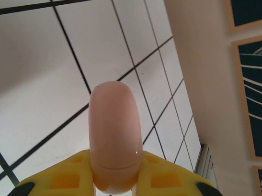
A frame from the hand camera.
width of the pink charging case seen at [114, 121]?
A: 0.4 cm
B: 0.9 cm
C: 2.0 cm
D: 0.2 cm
C
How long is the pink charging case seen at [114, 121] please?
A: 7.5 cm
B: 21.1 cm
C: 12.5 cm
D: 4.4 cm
D
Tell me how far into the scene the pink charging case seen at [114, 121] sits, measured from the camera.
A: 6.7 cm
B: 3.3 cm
A
